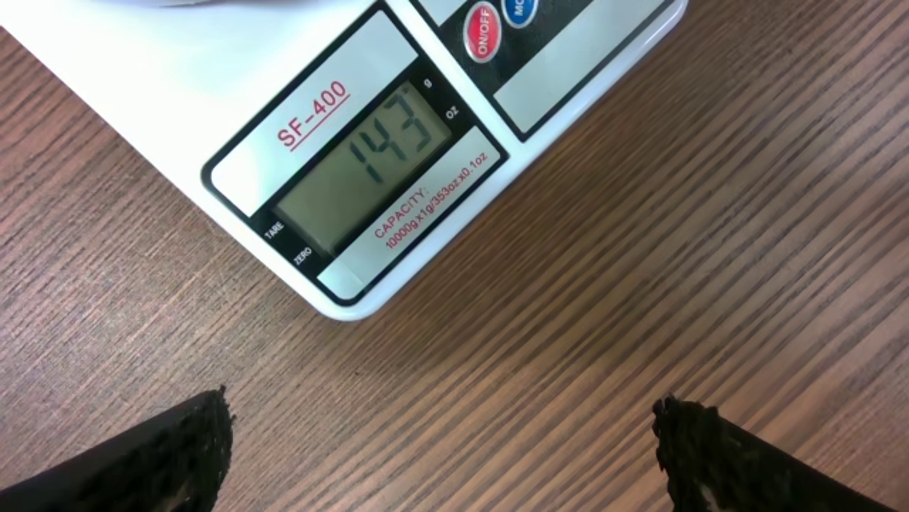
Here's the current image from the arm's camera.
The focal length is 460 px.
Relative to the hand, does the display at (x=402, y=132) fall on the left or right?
left
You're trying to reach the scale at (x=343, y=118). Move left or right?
left
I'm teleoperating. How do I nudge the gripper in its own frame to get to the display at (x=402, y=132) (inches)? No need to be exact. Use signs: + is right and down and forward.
-1, -2, 2
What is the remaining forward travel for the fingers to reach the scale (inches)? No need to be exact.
2
